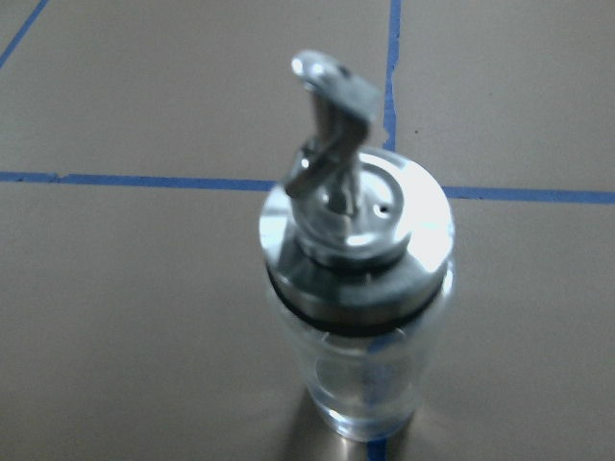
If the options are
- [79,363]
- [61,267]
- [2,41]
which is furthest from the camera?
[2,41]

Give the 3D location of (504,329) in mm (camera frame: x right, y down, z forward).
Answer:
(117, 60, 264)

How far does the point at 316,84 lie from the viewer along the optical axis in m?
0.082

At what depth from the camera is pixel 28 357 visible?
28.3 centimetres

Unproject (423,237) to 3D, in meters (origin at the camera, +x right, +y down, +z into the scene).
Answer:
(0.029, 0.002, 0.114)

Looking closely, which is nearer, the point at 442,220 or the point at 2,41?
the point at 442,220

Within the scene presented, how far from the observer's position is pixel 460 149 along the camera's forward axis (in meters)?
0.339

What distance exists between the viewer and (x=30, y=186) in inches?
14.22

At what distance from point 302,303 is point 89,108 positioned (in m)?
0.375

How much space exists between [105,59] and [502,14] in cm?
38.7

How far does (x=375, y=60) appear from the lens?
0.401m

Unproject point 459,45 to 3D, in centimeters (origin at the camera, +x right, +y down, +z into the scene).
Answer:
(13.7, -16.6, 40.1)

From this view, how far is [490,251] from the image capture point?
29.1 cm

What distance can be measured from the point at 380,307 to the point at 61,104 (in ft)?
1.356

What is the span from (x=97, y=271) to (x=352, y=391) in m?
0.222

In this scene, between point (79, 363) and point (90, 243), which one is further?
point (90, 243)

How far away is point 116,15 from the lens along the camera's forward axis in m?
0.480

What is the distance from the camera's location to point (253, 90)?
39.6 centimetres

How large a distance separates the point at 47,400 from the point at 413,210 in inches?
10.37

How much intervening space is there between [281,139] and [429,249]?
0.265 m

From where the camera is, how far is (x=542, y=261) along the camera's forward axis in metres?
0.284

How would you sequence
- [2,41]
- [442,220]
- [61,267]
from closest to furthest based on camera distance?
[442,220] < [61,267] < [2,41]

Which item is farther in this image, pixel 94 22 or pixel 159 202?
pixel 94 22
